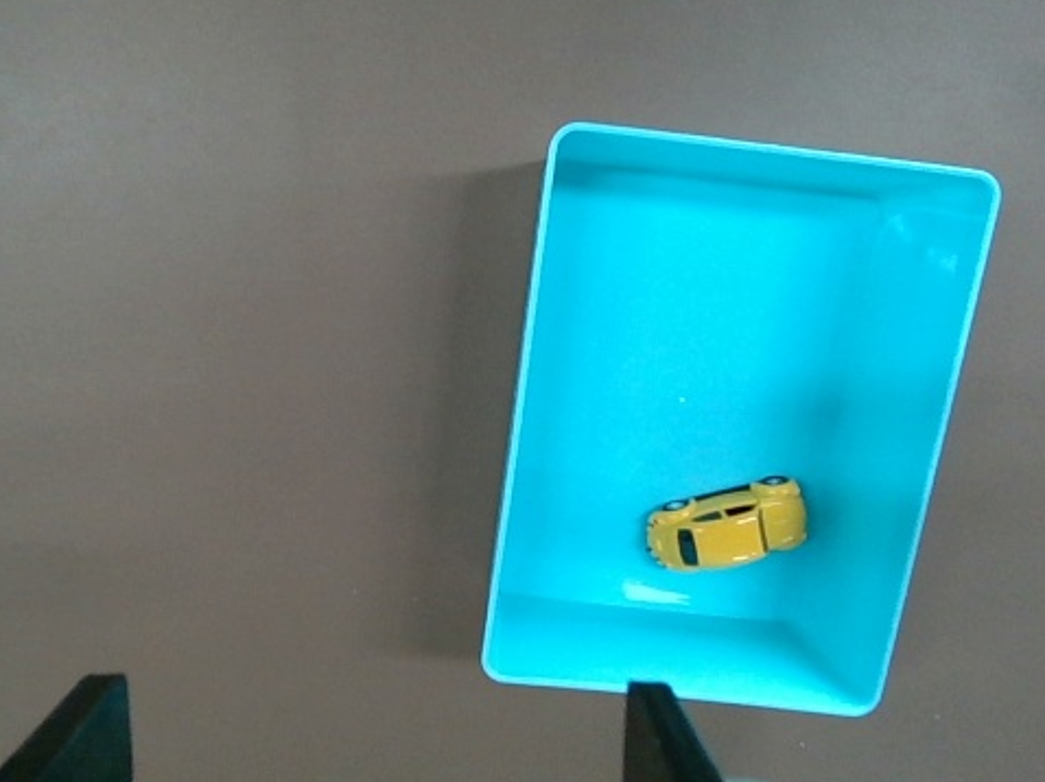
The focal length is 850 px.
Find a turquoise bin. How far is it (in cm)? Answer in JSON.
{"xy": [753, 311], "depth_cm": 55.8}
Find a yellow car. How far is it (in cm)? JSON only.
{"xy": [724, 529], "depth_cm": 55.0}
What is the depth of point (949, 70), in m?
0.527
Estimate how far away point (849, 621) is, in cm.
53.2
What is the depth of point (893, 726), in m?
0.616
